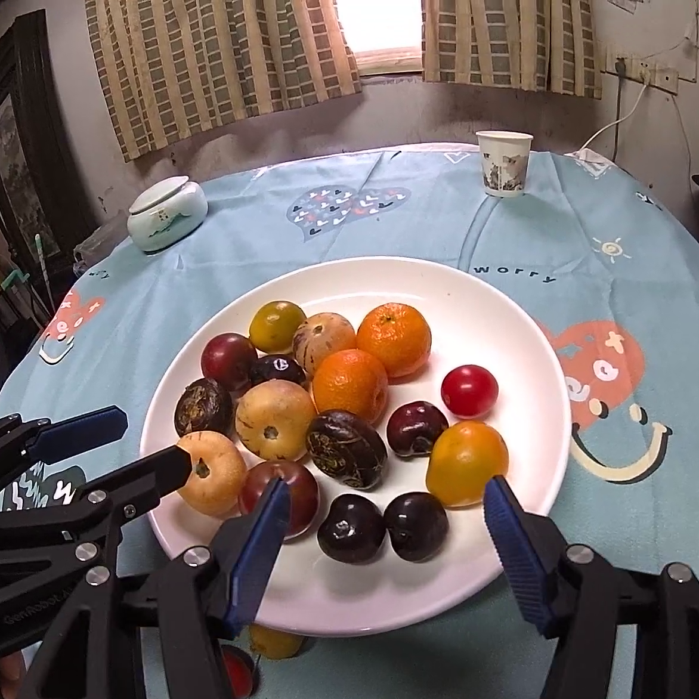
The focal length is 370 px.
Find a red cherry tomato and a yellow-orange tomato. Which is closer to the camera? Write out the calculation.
Red cherry tomato: at (469, 389), depth ≈ 19.2 cm
Yellow-orange tomato: at (469, 453), depth ≈ 16.0 cm
Comparison: 16.0 < 19.2
Closer: yellow-orange tomato
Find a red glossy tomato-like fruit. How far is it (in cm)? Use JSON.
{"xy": [303, 485], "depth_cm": 16.2}
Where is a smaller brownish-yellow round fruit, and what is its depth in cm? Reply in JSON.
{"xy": [276, 645], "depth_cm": 13.1}
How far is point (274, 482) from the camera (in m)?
0.112
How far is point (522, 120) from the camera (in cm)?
79.8
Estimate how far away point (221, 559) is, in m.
0.076
